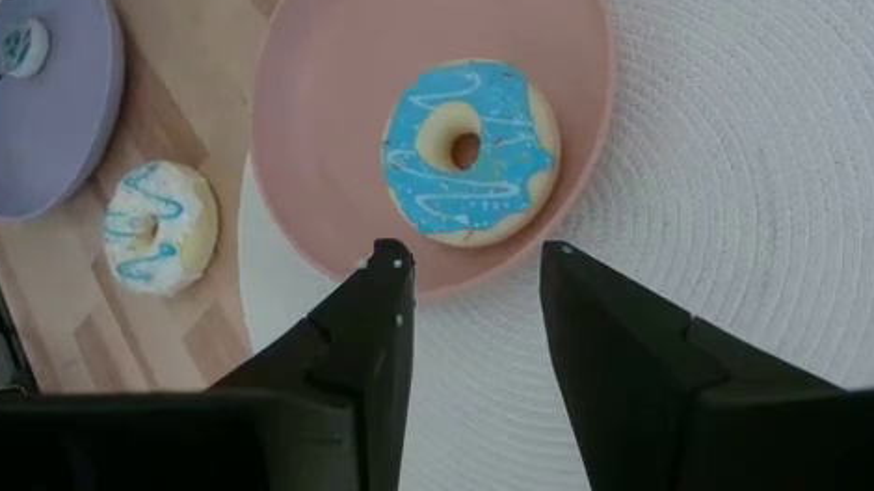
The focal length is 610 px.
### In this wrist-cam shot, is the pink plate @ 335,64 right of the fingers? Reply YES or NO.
NO

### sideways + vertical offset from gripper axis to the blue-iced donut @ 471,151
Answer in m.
right 0.01, then down 0.04

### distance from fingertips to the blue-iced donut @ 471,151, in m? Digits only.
0.17

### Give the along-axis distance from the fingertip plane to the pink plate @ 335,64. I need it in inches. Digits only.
9

